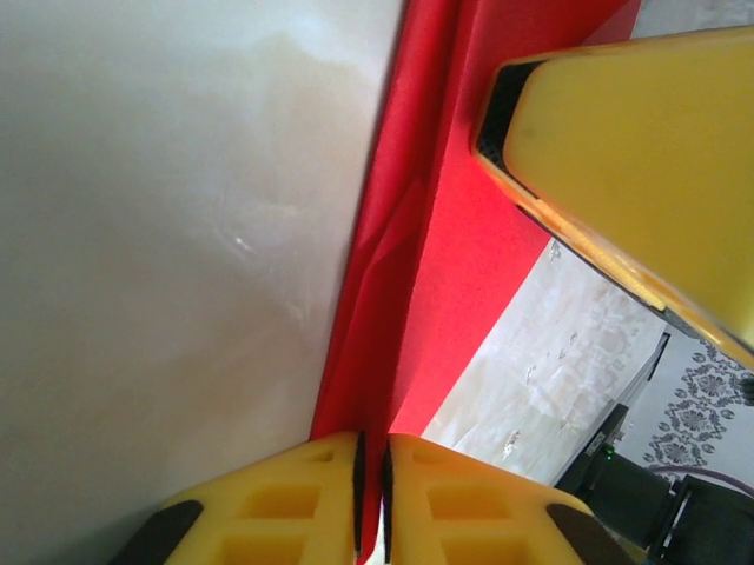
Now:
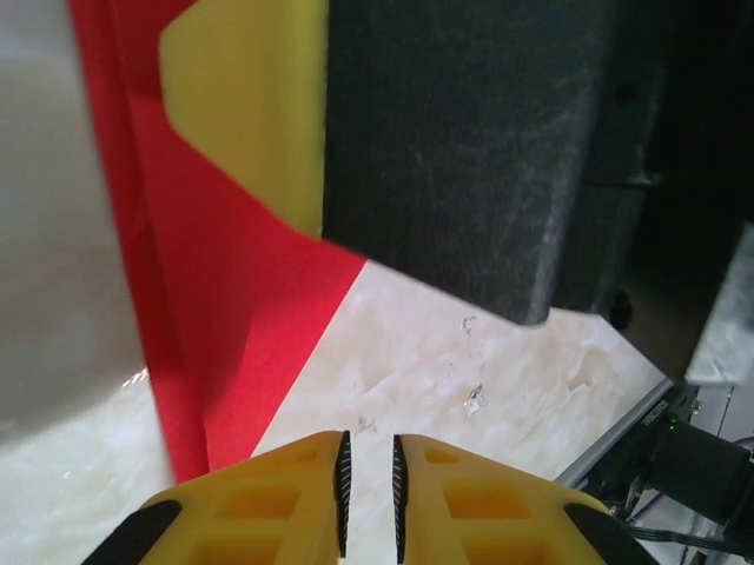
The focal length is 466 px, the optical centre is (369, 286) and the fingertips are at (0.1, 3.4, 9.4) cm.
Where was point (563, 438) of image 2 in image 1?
[544, 472]
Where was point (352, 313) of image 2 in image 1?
[472, 368]
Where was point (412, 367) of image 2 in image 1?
[488, 418]
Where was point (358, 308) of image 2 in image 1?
[476, 363]
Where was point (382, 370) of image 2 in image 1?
[470, 422]
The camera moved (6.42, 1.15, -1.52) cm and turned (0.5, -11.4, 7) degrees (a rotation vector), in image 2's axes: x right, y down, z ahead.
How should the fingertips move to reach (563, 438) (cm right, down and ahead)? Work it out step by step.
Same point in image 1: (544, 472)
Lens distortion: small
With the camera's turn undone = (544, 472) rotated by (-0.5, 11.4, -7) degrees = (686, 466)
Parallax in x = 686 - 563 = 123 px
Pixels from centre = 686 - 369 = 317 px
Depth = (focal length * move right - pixels from centre * move ahead) / parallax = (466 * 6.42 - 317 * (-1.52)) / 123 = (2991.72 - (-481.84)) / 123 = 3473.56 / 123 = 28.2 cm
Right of the camera: about 11.9 cm
Down from the camera: about 9.3 cm
From the fingertips = (right, down, depth) - fingertips = (11.9, 9.3, 28.2) - (0.1, 3.4, 9.4) = (11.8, 5.9, 18.8) cm
Is that point where the fingertips would close? no
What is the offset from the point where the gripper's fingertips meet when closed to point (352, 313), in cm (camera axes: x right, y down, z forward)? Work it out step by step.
Same point in image 1: (472, 368)
Lens distortion: small
With the camera's turn undone = (472, 368) rotated by (-0.5, 11.4, -7) degrees = (586, 358)
Parallax in x = 586 - 352 = 234 px
Pixels from centre = 586 - 369 = 217 px
Depth = (focal length * move right - pixels from centre * move ahead) / parallax = (466 * 6.42 - 217 * (-1.52)) / 234 = (2991.72 - (-329.84)) / 234 = 3321.56 / 234 = 14.2 cm
Right of the camera = (x - centre x) * depth / focal length = (352 - 369) * 14.2 / 466 = -0.5 cm
Down from the camera = (y - centre y) * depth / focal length = (313 - 286) * 14.2 / 466 = 0.8 cm
From the fingertips = (right, down, depth) - fingertips = (-0.5, 0.8, 14.2) - (0.1, 3.4, 9.4) = (-0.6, -2.6, 4.8) cm
Is that point where the fingertips would close? no
